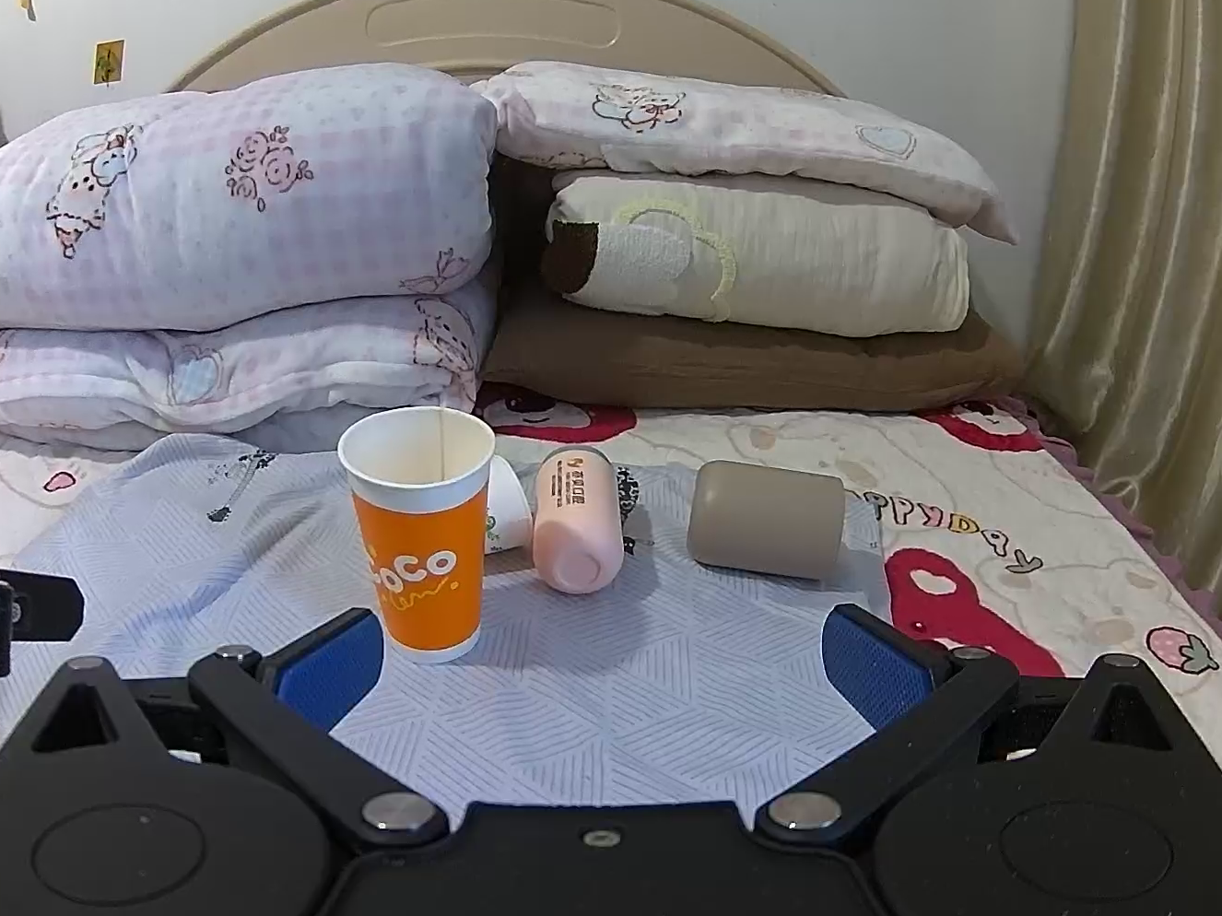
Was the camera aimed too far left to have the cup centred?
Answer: No.
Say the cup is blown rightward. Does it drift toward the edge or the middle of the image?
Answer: The middle.
